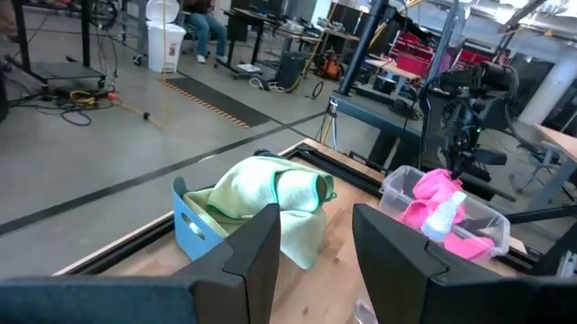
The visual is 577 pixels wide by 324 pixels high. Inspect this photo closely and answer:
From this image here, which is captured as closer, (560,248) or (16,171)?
(560,248)

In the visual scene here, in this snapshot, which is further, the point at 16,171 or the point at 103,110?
the point at 103,110

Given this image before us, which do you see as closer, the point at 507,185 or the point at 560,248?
the point at 560,248

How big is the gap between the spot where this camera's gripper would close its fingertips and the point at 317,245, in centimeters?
37.3

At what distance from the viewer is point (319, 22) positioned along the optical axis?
5.58 m

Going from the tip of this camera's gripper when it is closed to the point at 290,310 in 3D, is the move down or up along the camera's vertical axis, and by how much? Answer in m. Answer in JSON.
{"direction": "down", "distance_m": 0.216}

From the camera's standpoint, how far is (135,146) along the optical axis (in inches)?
90.37

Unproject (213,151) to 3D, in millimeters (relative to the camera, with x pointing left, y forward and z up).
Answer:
(684, 2571, 115)

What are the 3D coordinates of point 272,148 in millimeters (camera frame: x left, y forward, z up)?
(185, 2962, 160)

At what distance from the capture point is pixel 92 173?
6.183 feet

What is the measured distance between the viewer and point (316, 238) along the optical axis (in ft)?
1.51

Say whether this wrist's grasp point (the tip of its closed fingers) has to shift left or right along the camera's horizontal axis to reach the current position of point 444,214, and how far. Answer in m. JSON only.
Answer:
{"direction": "right", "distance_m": 0.196}

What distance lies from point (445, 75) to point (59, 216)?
6.143ft

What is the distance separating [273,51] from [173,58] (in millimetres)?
2138

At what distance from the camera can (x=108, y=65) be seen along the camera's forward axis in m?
3.40

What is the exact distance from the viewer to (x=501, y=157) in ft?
2.04

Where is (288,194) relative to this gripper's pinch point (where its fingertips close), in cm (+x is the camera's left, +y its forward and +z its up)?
(1.3, 36.7, -3.0)

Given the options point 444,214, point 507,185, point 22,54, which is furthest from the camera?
point 22,54

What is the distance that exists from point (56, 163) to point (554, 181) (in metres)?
4.31

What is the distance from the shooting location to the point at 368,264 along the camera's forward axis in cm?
9.0

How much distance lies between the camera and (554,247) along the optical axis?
0.71 metres

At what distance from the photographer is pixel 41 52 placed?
308.7 centimetres

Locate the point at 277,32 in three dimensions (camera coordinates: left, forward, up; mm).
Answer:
(233, 4917, 2231)

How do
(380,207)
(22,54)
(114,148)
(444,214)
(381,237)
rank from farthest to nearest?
1. (22,54)
2. (114,148)
3. (380,207)
4. (444,214)
5. (381,237)

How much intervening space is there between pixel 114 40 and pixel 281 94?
8.867 ft

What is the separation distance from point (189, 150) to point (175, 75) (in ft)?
6.74

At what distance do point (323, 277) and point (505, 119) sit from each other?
1.600 ft
